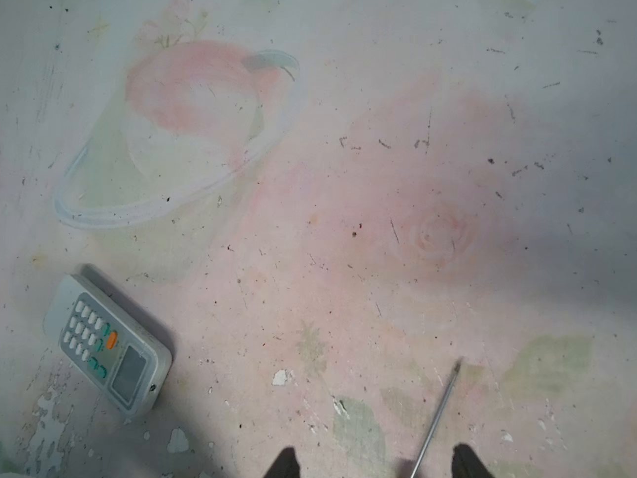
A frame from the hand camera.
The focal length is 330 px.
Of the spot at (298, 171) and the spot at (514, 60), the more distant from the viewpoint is the spot at (298, 171).
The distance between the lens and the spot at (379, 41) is 24.4cm.
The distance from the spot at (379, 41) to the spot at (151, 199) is 22.2cm.
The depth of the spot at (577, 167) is 17.2cm.
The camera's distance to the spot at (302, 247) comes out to 24.3cm.
